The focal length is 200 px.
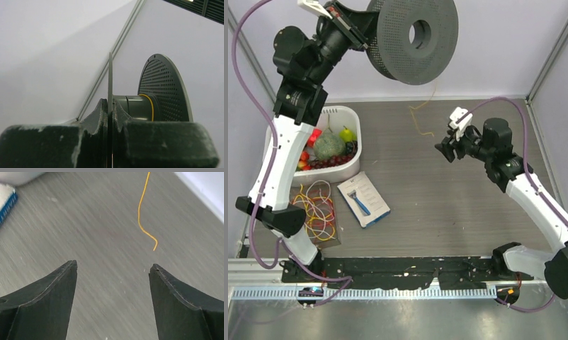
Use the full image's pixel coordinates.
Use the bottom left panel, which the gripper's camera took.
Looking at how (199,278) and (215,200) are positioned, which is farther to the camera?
(215,200)

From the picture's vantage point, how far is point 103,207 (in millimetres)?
454

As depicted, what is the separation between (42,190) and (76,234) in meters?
0.131

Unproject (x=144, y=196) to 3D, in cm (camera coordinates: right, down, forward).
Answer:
(8.2, -14.9, 48.6)

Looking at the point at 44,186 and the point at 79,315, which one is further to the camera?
the point at 44,186

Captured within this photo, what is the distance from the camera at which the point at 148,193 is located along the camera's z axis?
1.611ft

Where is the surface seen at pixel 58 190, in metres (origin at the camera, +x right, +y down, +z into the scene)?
(-0.122, -0.151, 0.445)

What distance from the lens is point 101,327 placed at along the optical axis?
37.0 centimetres

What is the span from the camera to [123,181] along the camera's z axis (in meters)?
0.488

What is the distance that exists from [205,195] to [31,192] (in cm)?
45.5

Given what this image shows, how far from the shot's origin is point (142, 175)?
0.508 meters

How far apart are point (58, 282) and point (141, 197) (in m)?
0.421

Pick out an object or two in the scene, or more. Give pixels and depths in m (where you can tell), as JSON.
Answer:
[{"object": "yellow wire", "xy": [139, 208]}, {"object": "worktop", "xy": [94, 222], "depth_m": 0.436}]

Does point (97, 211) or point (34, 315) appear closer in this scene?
point (34, 315)

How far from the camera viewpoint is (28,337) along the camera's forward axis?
73 millimetres

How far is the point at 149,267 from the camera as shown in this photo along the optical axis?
426 millimetres

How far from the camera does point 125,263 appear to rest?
41.9 cm

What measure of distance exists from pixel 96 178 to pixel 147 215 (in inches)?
6.05
